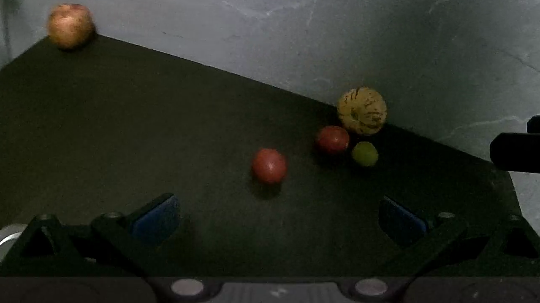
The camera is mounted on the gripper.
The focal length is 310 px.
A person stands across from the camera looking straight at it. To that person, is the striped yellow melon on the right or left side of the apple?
left
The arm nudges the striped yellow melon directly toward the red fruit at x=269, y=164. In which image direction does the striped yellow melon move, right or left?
left
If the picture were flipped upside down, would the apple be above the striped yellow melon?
no
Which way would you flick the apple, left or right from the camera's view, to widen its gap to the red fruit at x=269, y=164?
left
